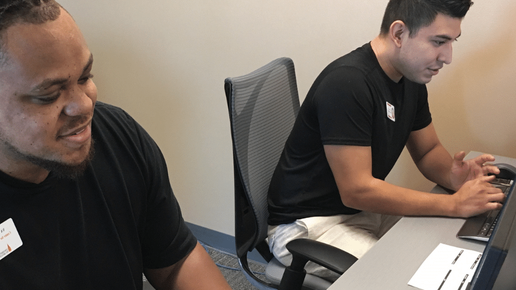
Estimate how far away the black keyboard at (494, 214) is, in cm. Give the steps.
Opposite edges: (510, 179), (484, 241)
Real size ≈ 17.2 cm
Apparent size = sqrt((510 - 484)^2 + (241 - 179)^2) = 67 px
Focal length ≈ 550 px
Depth = focal length * real size / apparent size = 550 * 17.2 / 67 = 141.2 cm
